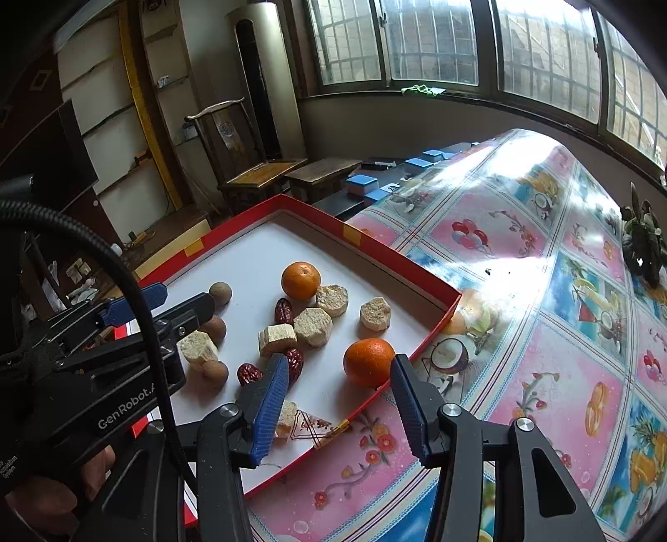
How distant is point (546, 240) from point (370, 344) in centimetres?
29.0

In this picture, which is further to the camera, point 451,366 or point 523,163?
point 523,163

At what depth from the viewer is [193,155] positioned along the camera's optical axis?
55.27 inches

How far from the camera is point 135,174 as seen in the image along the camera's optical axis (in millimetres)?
1228

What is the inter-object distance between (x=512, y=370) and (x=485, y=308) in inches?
2.53

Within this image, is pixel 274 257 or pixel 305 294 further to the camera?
pixel 274 257

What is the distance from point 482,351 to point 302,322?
0.15 metres

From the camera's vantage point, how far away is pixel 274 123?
1.40 metres

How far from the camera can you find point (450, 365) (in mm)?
177

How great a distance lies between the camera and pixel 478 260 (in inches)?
9.73

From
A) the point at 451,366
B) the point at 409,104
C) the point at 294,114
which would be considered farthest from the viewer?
the point at 294,114

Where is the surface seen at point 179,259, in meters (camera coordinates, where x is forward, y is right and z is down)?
(0.266, -0.189, -0.045)

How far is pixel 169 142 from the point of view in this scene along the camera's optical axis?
124.1 centimetres

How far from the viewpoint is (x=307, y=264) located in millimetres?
218

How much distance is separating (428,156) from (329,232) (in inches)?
11.83

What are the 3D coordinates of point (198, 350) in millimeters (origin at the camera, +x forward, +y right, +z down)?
(171, -104, 41)

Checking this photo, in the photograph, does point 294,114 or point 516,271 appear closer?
point 516,271

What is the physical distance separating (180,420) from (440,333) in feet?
0.74

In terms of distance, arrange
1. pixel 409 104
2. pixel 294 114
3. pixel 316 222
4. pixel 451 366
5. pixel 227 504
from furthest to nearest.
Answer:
pixel 294 114 → pixel 409 104 → pixel 316 222 → pixel 451 366 → pixel 227 504

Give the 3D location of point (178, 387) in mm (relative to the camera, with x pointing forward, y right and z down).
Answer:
(92, -68, 39)

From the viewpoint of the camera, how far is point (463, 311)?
0.21m

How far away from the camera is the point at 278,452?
0.482 ft

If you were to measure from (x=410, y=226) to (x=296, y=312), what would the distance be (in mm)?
161
